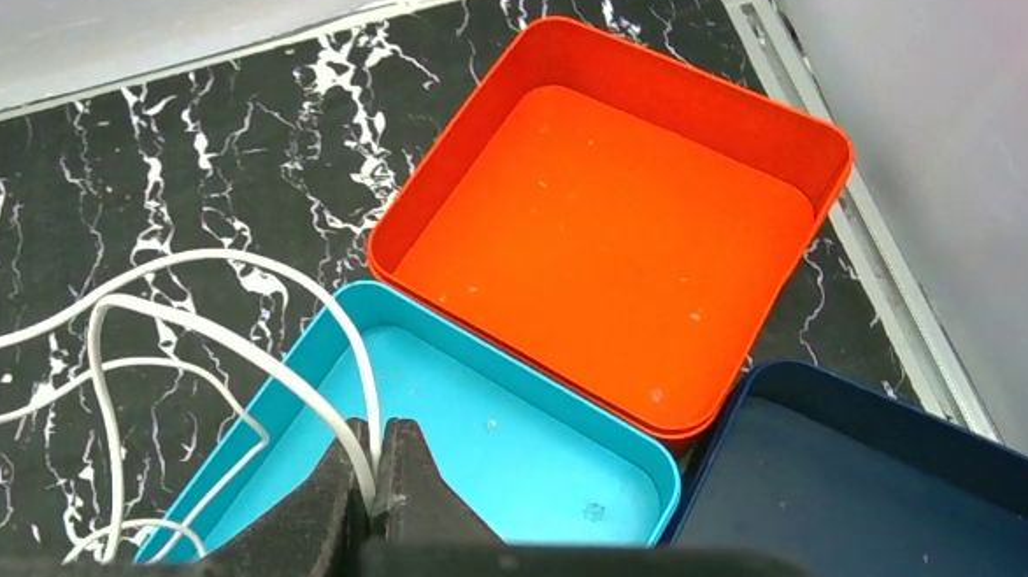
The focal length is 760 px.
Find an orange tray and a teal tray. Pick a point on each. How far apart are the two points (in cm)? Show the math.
Orange tray: at (600, 223), depth ≈ 42.8 cm
Teal tray: at (563, 477), depth ≈ 37.7 cm
Difference across the image ≈ 13.8 cm
Depth difference = 42.8 - 37.7 = 5.1 cm
Straight-line distance = √(difference across the image² + depth difference²) = √(13.8² + 5.1²) = 14.7 cm
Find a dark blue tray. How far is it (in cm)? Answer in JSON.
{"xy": [983, 565], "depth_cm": 34.1}
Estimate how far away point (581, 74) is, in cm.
44.7
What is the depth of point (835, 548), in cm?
35.1
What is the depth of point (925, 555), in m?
0.345
